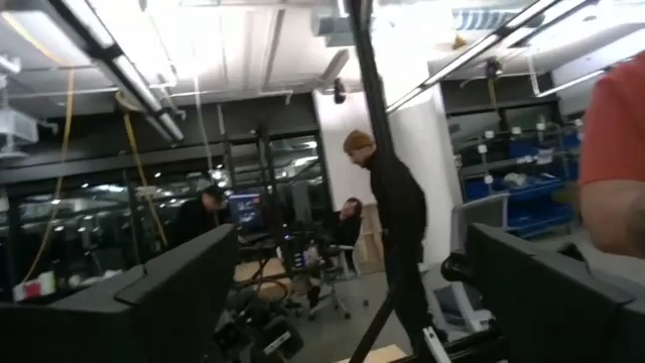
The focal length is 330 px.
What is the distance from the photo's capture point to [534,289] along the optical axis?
0.08m

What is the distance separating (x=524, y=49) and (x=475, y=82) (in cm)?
73.0

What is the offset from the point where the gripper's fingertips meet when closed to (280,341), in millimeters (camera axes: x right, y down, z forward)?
(-82, 238, 424)

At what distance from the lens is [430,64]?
3302 mm

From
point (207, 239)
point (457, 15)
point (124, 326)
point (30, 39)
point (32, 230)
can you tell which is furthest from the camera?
point (32, 230)

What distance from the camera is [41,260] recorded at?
3315 millimetres

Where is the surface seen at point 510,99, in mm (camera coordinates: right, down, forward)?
(2419, -1110, 4213)

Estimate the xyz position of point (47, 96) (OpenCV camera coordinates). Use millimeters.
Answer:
(-2414, -770, 2812)

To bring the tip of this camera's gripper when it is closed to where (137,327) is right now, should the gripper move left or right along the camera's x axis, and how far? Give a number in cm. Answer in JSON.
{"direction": "left", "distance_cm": 4.4}

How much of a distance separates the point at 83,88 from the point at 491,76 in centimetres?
437.5

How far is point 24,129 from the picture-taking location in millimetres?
3017

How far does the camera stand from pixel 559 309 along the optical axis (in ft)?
0.23

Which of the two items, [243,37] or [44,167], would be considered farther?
[44,167]

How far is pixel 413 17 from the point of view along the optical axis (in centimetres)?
255.5

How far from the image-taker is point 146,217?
3523mm

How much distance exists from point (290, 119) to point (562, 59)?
10.841ft

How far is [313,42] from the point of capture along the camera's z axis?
2.79 m

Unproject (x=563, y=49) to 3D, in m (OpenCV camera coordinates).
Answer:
(2.653, -1.493, 3.575)

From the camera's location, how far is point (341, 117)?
3.89 metres

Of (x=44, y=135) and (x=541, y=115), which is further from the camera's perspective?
(x=541, y=115)

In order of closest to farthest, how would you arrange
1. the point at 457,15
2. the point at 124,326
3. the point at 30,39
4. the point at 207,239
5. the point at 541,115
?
the point at 124,326
the point at 207,239
the point at 30,39
the point at 457,15
the point at 541,115

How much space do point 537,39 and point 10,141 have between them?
16.925 ft

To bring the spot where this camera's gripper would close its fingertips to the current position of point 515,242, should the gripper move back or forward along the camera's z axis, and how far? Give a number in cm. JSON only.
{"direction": "back", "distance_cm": 2.2}

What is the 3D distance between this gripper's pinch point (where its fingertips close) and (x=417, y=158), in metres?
3.75

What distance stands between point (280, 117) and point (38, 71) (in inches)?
85.05

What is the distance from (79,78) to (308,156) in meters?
2.26

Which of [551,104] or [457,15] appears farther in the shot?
[551,104]
